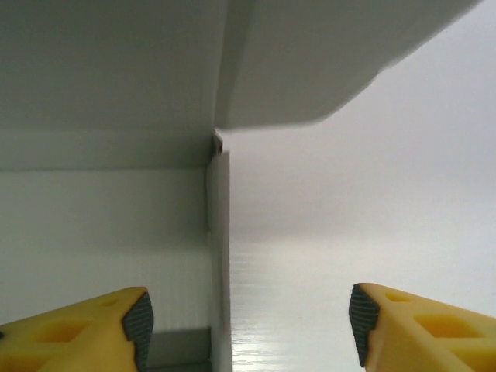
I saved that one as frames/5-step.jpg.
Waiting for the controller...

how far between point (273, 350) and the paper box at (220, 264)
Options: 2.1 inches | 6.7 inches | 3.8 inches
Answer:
2.1 inches
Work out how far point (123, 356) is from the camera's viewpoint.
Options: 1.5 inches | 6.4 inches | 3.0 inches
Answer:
3.0 inches
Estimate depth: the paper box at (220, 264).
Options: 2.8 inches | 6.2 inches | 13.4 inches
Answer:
6.2 inches
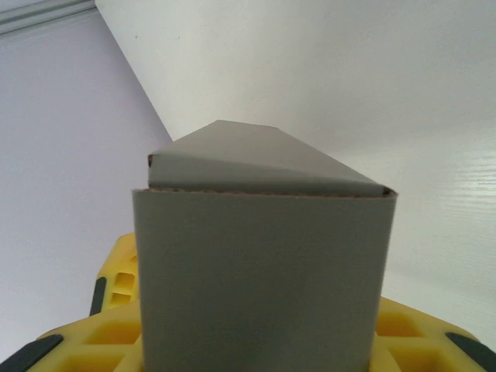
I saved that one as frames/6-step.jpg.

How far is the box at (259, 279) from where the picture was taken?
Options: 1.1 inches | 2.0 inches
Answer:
2.0 inches
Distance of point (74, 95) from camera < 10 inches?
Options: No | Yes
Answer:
No
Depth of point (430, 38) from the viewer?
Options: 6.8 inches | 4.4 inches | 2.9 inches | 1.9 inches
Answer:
6.8 inches
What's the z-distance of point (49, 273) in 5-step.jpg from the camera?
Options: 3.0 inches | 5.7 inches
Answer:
5.7 inches
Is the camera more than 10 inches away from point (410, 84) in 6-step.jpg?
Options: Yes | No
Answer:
No
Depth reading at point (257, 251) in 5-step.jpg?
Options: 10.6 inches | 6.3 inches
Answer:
6.3 inches
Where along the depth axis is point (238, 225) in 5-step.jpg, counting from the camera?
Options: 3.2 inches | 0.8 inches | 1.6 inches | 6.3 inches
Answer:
6.3 inches
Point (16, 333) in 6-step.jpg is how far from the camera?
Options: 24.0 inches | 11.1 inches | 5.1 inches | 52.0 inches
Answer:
24.0 inches
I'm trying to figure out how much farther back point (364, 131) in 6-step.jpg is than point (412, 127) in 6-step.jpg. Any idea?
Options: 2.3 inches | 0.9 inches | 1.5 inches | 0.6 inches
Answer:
1.5 inches
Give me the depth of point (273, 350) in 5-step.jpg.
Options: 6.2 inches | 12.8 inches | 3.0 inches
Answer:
6.2 inches
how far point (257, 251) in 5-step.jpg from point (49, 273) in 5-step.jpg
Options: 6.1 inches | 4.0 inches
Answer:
4.0 inches
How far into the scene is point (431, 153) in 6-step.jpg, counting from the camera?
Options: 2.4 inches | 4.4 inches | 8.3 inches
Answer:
8.3 inches
